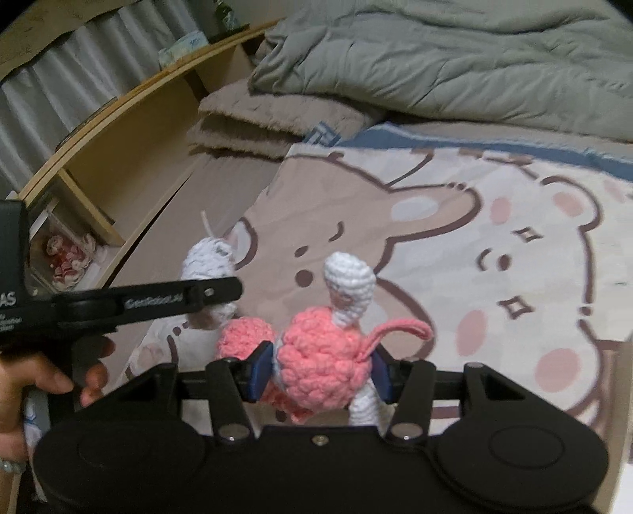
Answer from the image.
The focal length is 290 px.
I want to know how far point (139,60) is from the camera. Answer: About 693 millimetres.
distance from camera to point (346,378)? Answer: About 115 millimetres.
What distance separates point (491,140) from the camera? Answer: About 415 millimetres.
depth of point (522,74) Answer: About 386 millimetres.
